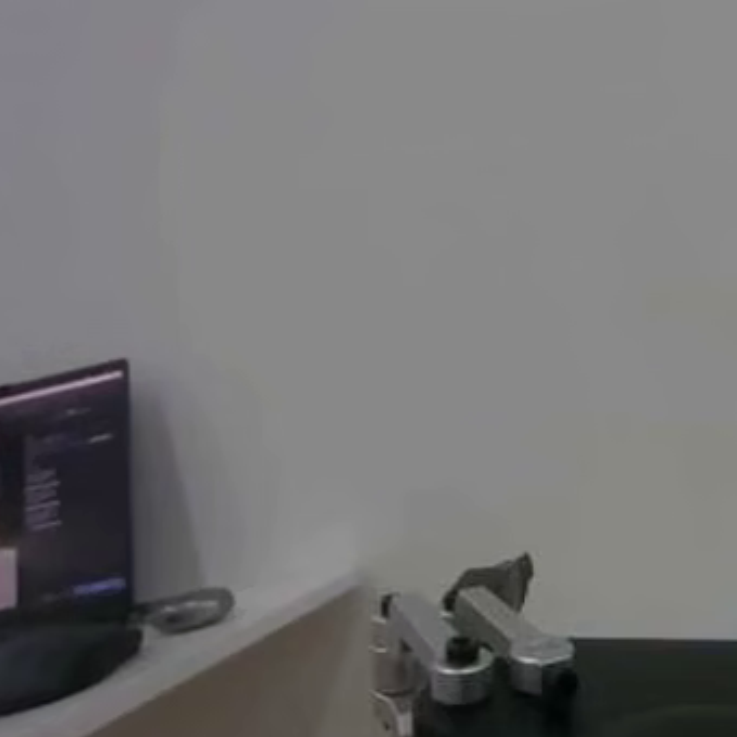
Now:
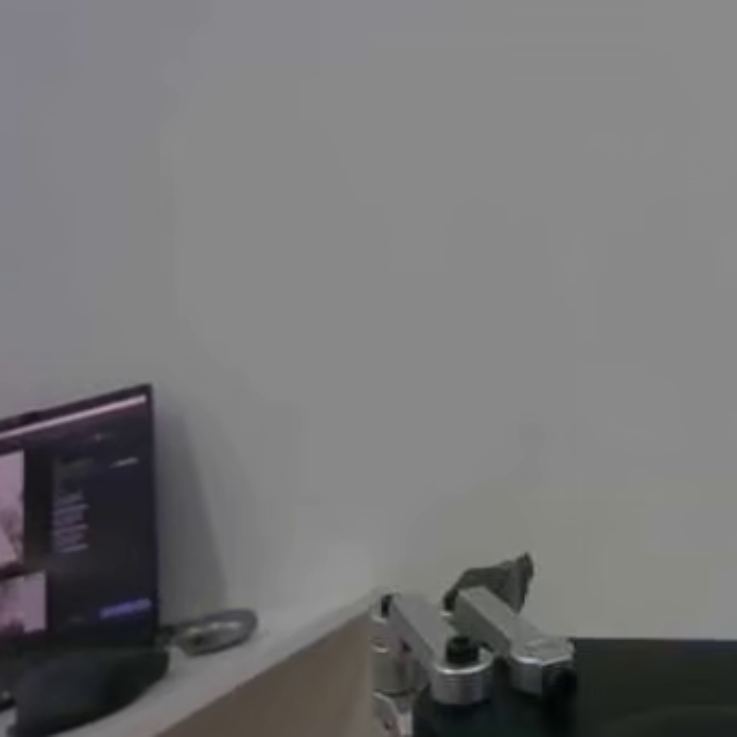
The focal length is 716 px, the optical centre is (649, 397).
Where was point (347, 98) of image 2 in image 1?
[331, 69]
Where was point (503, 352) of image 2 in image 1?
[488, 331]
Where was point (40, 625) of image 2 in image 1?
[10, 603]
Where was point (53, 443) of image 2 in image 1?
[25, 418]
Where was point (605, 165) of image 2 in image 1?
[594, 142]
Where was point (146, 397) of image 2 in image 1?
[122, 372]
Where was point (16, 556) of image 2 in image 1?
out of view
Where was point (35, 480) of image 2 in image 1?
[7, 455]
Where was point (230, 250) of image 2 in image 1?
[210, 223]
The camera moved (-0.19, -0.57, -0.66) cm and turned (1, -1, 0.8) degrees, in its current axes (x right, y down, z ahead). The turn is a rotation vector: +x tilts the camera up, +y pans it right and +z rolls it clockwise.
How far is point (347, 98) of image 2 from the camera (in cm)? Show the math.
In image 1: (331, 69)
Lens distortion: small
With the camera's turn undone = (331, 69) rotated by (-1, 1, -0.8) degrees = (344, 91)
Shift in y = 91 - 98 = -7 px, too small to triangulate
Depth ≈ 69.7 cm
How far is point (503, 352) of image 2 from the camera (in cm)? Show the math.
In image 1: (488, 331)
Lens distortion: small
With the camera's turn undone = (488, 331) rotated by (-1, 1, -0.8) degrees = (500, 346)
Shift in y = 346 - 352 = -6 px, too small to triangulate
Depth ≈ 67.7 cm
